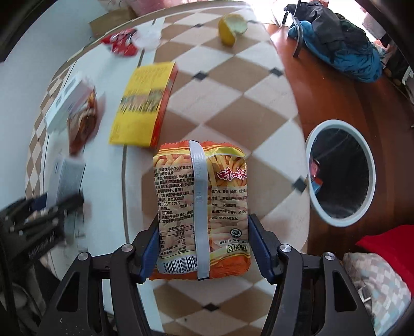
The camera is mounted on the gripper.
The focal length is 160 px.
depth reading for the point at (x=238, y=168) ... 103 mm
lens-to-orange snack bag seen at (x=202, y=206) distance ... 98 mm
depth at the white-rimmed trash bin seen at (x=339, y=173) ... 387 mm
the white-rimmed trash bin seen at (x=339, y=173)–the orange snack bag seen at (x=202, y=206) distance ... 527 mm
